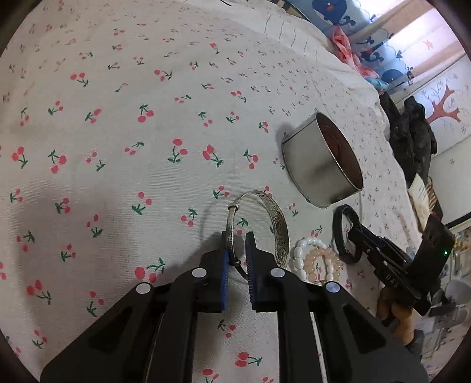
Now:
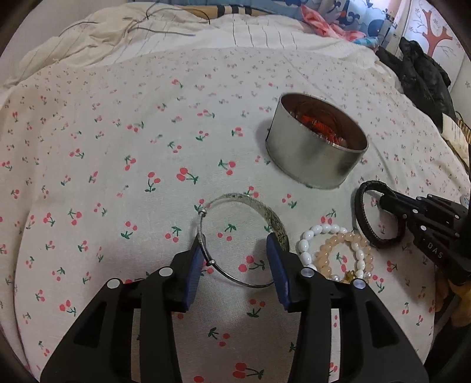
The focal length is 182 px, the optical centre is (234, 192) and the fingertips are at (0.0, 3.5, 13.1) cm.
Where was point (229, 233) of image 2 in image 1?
[240, 227]
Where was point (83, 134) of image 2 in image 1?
[94, 57]
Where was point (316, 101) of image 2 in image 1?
[333, 126]
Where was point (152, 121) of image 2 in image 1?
[180, 76]
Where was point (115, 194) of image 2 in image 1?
[122, 147]
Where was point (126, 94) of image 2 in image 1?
[156, 34]
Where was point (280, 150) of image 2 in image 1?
[295, 159]
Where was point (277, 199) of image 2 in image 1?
[286, 205]
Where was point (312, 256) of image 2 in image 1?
[303, 262]
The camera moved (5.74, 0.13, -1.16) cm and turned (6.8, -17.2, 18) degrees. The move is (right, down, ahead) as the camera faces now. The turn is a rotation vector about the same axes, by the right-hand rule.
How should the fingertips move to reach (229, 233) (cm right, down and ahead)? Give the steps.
Match in image 1: (240, 227)
Lens distortion: small
Corrected for the turn = (240, 227) rotated by (-6.8, 17.2, -18) degrees = (313, 240)
Disparity in x = 313 − 229 = 84 px
Pixels from centre = 313 − 234 = 79 px
Depth = (focal length × move right − pixels from centre × move ahead) / disparity = (182 × 5.74 − 79 × (-1.16)) / 84 = (1044.68 − (-91.64)) / 84 = 1136.32 / 84 = 13.5 cm
Right of the camera = (x − centre x) × depth / focal length = (229 − 234) × 13.5 / 182 = -0.4 cm
Down from the camera = (y − centre y) × depth / focal length = (233 − 192) × 13.5 / 182 = 3.0 cm
Offset = (right, down, depth) − fingertips = (-0.4, 3.0, 13.5) − (0.0, 3.5, 13.1) = (-0.4, -0.5, 0.4) cm
Between the fingers? maybe
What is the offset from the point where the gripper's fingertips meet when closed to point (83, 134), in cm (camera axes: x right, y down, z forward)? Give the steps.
Match in image 1: (94, 57)
Lens distortion: noticeable, but triangulation still works here
Corrected for the turn = (94, 57) rotated by (-6.8, 17.2, -18) degrees = (148, 137)
Disparity in x = 148 − 83 = 65 px
Pixels from centre = 148 − 234 = -86 px
Depth = (focal length × move right − pixels from centre × move ahead) / disparity = (182 × 5.74 − (-86) × (-1.16)) / 65 = (1044.68 − 99.76) / 65 = 944.92 / 65 = 14.5 cm
Right of the camera ≈ -17.2 cm
Down from the camera ≈ -6.6 cm
Offset = (right, down, depth) − fingertips = (-17.2, -6.6, 14.5) − (0.0, 3.5, 13.1) = (-17.2, -10.1, 1.4) cm
Between the fingers? no
